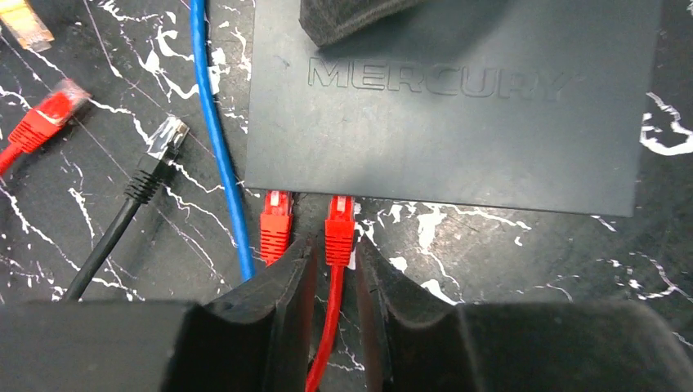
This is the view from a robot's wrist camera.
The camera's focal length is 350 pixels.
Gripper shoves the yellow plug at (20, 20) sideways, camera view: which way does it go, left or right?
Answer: Left.
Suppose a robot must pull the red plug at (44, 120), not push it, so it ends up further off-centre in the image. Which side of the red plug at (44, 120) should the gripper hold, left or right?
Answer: Left.
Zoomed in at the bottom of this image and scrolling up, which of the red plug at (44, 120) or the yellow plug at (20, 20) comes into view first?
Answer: The red plug.
